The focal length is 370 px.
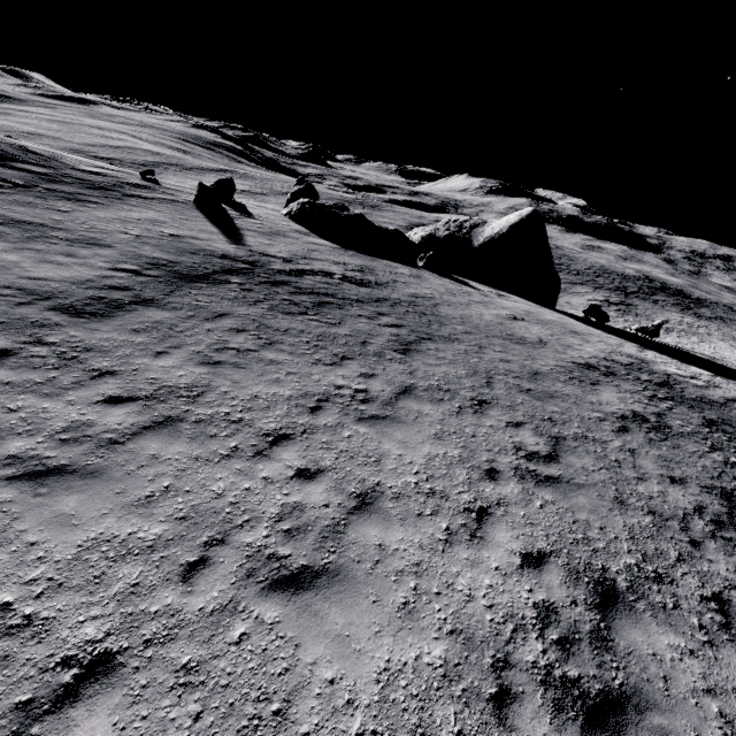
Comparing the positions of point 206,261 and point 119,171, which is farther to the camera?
point 119,171

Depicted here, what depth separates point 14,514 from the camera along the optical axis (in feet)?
16.3

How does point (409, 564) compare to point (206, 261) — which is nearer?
point (409, 564)

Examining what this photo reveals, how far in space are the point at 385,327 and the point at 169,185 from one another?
2252 centimetres

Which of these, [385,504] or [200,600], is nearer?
[200,600]

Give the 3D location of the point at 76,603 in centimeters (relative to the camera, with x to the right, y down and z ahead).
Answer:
(-338, 272, 426)

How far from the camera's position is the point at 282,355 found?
10.2m

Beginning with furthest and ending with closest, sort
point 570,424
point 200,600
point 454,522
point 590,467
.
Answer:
1. point 570,424
2. point 590,467
3. point 454,522
4. point 200,600

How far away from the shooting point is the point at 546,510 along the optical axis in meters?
7.30

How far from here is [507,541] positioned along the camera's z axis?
641 centimetres

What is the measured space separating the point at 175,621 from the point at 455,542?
4.16m

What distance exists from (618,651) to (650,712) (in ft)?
2.15

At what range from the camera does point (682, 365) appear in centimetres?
1958

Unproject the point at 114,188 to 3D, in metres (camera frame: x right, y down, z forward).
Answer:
(-14.46, -10.26, 20.98)

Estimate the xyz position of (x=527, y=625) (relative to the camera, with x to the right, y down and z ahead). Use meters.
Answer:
(2.25, 3.63, 5.20)

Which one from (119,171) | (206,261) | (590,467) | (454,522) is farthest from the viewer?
(119,171)

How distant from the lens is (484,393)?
10.9 m

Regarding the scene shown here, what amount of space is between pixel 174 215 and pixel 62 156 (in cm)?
1299

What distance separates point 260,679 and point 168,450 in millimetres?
3929

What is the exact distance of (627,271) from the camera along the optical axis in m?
73.9

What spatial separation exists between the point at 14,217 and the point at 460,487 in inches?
741

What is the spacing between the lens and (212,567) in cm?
494

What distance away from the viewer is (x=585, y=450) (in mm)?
9469
